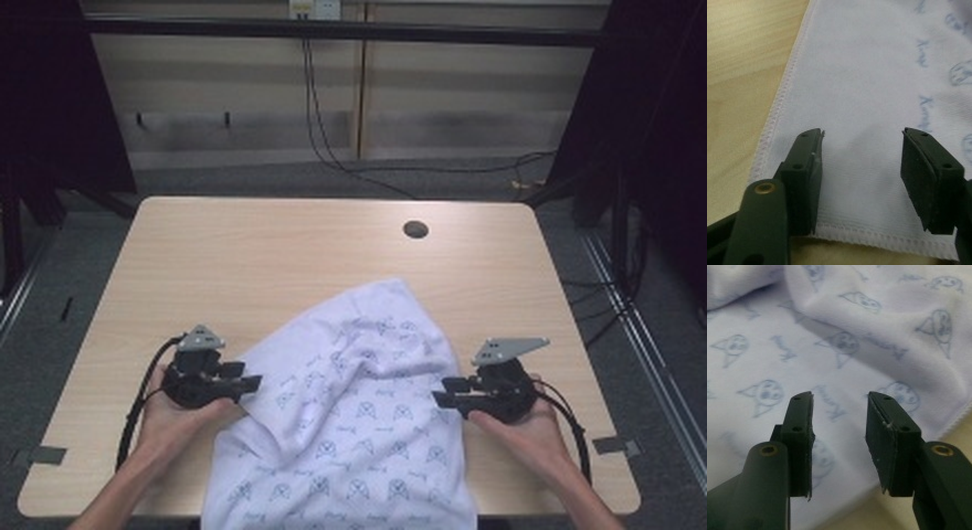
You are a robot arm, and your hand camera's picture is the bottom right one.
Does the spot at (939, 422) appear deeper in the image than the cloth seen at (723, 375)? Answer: no
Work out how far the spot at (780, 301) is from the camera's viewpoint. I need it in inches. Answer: about 7.2 inches
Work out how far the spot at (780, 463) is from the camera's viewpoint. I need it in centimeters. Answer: about 6.3 centimeters
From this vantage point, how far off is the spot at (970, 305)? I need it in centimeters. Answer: about 15.2 centimeters
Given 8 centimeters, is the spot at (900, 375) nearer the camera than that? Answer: no
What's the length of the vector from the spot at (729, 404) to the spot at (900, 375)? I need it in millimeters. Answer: about 99 millimeters
